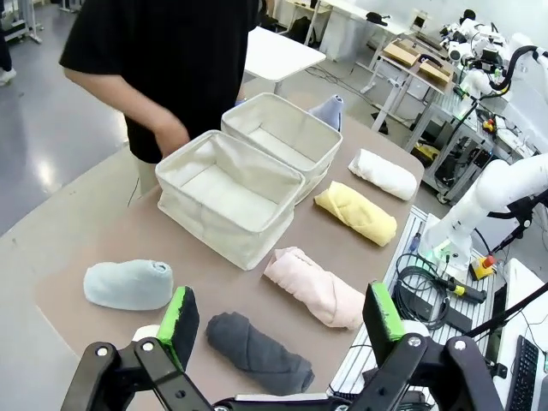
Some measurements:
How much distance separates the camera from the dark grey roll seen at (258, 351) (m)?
Roughly 0.491 m from the viewpoint.
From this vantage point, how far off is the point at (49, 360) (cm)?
Roughly 105.6 cm.
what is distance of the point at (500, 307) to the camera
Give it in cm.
Its depth is about 93.3 cm.
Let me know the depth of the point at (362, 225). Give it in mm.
767 mm from the camera.
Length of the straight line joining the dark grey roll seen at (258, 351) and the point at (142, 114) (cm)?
approx 56.7 cm
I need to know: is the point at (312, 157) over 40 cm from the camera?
Yep.
